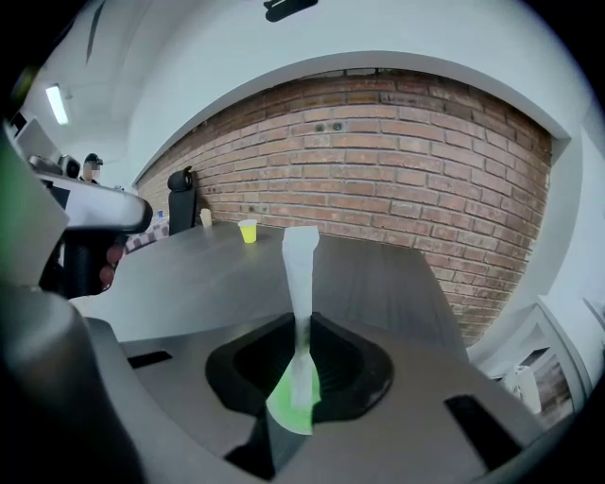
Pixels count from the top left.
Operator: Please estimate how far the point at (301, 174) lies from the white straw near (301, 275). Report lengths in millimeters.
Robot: About 552 millimeters, straight-line.
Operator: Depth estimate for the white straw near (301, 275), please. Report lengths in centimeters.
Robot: Somewhere near 10 centimeters.
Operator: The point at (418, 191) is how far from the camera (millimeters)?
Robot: 401 millimeters or so.
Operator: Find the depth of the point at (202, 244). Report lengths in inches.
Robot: The camera is 21 inches from the point at (202, 244).
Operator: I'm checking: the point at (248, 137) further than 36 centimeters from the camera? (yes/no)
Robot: Yes.
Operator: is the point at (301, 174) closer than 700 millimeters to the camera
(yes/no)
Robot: Yes.
